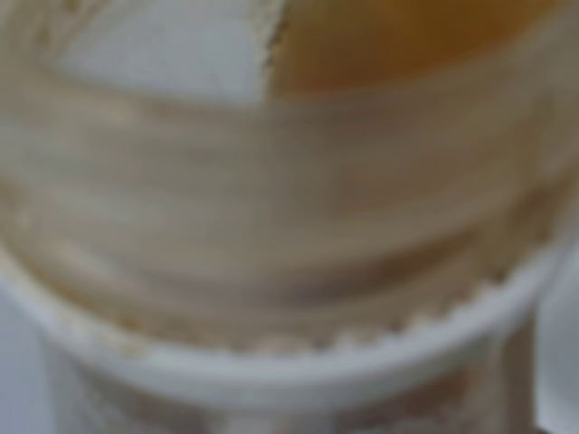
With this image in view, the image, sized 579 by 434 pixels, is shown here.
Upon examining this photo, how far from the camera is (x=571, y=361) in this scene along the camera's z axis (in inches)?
7.18
